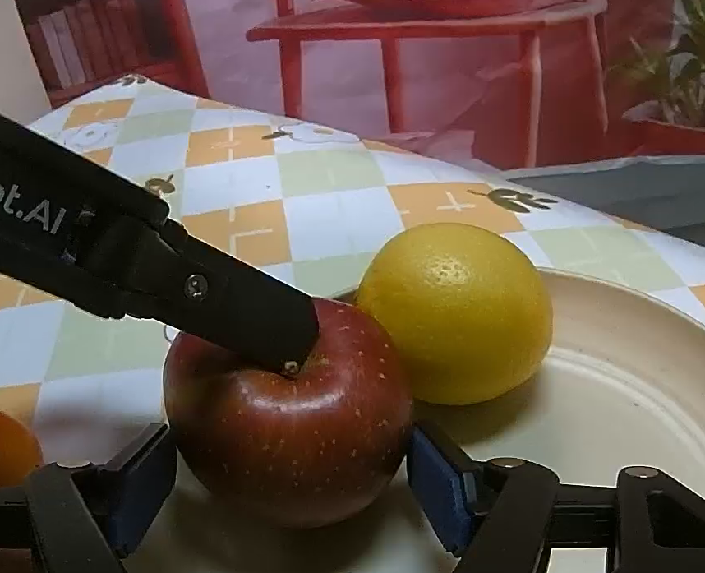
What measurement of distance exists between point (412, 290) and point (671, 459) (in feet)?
0.326

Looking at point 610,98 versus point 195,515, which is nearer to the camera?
point 195,515

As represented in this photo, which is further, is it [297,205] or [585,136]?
[585,136]

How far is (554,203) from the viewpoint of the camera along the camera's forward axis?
31.3 cm

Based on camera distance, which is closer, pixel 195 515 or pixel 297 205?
pixel 195 515

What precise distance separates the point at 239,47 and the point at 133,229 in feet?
2.259

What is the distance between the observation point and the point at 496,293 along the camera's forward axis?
0.170m

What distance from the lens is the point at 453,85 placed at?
30.16 inches

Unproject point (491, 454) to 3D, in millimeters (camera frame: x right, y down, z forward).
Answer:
(44, 51, 183)

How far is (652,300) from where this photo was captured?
0.194 metres

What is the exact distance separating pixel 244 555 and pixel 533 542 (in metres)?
0.113

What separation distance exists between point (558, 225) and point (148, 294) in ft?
0.740

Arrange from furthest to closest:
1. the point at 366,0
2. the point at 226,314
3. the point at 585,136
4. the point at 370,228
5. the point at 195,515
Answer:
the point at 585,136 → the point at 366,0 → the point at 370,228 → the point at 195,515 → the point at 226,314

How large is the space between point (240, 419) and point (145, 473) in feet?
0.072

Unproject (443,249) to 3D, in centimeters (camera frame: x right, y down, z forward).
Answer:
(2.7, -1.1, 17.9)

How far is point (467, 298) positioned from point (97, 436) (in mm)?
141

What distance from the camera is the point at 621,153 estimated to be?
0.856 meters

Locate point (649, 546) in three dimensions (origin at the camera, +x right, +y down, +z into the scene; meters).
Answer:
(0.039, 0.033, 0.067)

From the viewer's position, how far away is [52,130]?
1.478 feet

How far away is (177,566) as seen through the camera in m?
0.156

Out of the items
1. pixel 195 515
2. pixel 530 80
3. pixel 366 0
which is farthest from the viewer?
pixel 530 80

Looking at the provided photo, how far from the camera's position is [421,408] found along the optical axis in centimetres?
19.6

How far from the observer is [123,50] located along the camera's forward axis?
2.228ft
